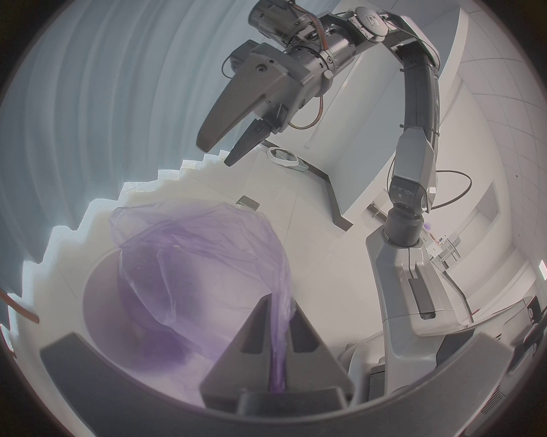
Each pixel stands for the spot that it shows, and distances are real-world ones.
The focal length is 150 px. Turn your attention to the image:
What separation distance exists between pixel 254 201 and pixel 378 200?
1944 millimetres

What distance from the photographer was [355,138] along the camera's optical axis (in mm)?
1625

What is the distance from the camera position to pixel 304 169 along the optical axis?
178.5 centimetres

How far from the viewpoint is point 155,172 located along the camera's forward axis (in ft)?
1.969

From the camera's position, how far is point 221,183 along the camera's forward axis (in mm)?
894

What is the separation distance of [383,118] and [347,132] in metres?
0.591

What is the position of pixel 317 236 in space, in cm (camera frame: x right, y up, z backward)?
(28.6, -11.7, -92.5)

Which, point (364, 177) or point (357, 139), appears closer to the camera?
point (364, 177)

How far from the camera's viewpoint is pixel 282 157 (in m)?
1.666

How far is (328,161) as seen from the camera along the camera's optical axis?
190.2 centimetres

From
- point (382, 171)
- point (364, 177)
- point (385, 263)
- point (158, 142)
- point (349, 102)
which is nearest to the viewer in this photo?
point (385, 263)

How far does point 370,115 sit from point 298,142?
1035 mm

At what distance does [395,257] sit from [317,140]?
1946 mm

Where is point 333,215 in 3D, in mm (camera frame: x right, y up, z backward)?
(534, 31, -1250)

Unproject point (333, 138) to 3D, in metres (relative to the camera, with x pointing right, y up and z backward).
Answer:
(0.798, 1.064, -1.729)

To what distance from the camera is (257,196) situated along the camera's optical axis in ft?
3.167

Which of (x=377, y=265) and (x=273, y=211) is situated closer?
(x=377, y=265)

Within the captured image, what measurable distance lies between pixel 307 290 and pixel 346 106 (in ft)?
6.848

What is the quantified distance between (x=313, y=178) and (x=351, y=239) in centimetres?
99.2

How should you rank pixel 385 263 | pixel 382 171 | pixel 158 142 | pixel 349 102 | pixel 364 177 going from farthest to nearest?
1. pixel 349 102
2. pixel 364 177
3. pixel 382 171
4. pixel 158 142
5. pixel 385 263

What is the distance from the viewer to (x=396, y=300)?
7.55 inches

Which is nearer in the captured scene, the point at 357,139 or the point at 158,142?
the point at 158,142

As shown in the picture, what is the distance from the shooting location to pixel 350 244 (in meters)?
1.037
